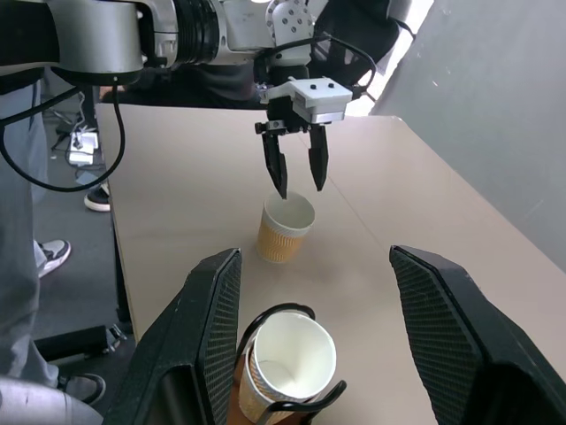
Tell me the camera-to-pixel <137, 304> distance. 39 cm
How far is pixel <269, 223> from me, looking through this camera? 44 cm
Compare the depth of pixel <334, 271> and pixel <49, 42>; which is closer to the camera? Pixel <49, 42>
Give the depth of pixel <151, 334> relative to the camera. 7 cm
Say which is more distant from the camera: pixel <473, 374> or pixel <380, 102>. Pixel <380, 102>
